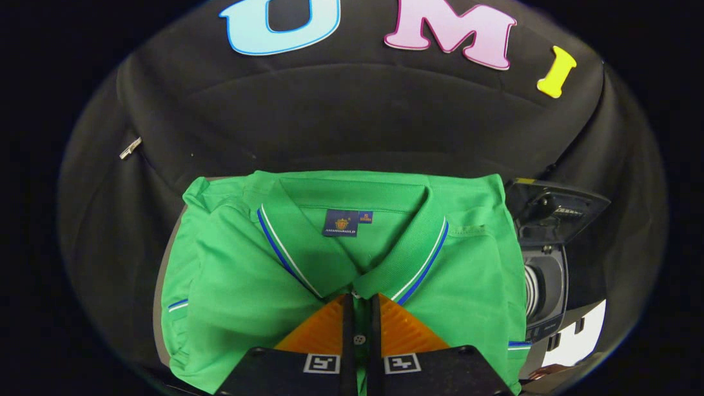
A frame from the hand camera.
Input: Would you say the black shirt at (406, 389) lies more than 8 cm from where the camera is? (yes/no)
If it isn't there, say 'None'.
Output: None
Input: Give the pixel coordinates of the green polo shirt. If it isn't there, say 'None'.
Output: (238, 286)
